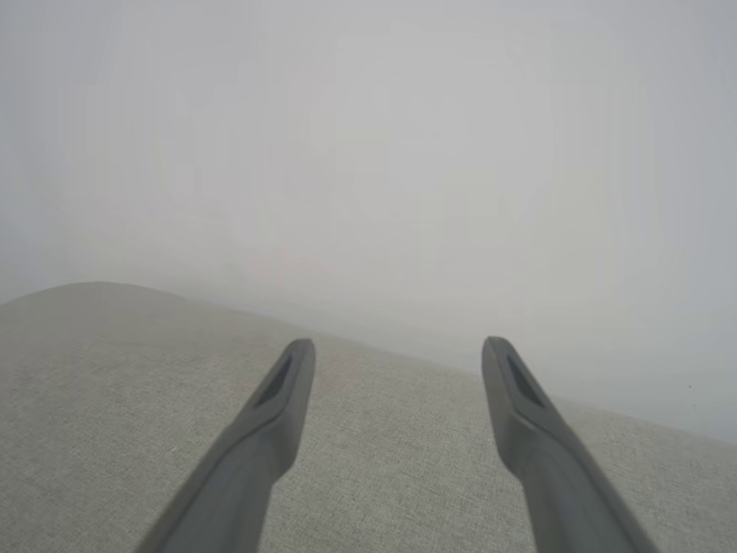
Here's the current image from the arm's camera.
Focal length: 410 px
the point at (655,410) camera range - 45.7 cm.
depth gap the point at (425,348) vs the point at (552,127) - 14.9 cm.
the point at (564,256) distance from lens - 43.9 cm.
